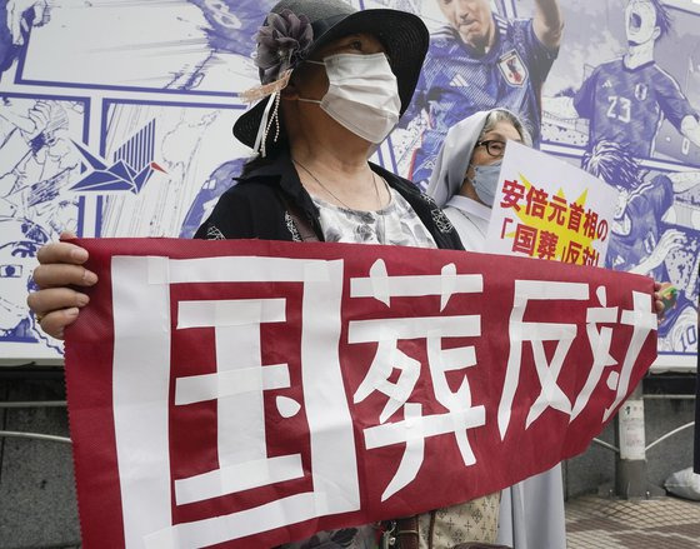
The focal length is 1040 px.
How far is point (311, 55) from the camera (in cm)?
161.9
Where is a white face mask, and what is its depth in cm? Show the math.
Pixel: (361, 94)
Edges: (335, 55), (388, 134)
Size in pixels = sqrt((388 - 335)^2 + (134 - 55)^2) = 95 px
True size ≈ 14.9 cm
Distance = focal length * true size / size in pixels = 1040 * 14.9 / 95 = 163.1 cm
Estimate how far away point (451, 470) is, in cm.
150.3
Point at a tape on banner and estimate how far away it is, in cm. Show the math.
Pixel: (238, 478)
Edges: (175, 493), (300, 464)
Size in pixels = sqrt((300 - 175)^2 + (493 - 464)^2) = 128 px
True size ≈ 16.9 cm
Distance = focal length * true size / size in pixels = 1040 * 16.9 / 128 = 137.3 cm
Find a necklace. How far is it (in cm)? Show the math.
Pixel: (353, 209)
Edges: (293, 159), (385, 219)
Size in pixels = sqrt((385 - 293)^2 + (219 - 159)^2) = 110 px
True size ≈ 16.8 cm
Distance = focal length * true size / size in pixels = 1040 * 16.8 / 110 = 158.8 cm
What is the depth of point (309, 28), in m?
1.568
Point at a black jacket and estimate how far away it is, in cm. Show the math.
Pixel: (288, 193)
Edges: (218, 203), (443, 213)
Size in pixels = sqrt((443 - 218)^2 + (213 - 203)^2) = 225 px
True size ≈ 32.2 cm
Distance = focal length * true size / size in pixels = 1040 * 32.2 / 225 = 148.8 cm
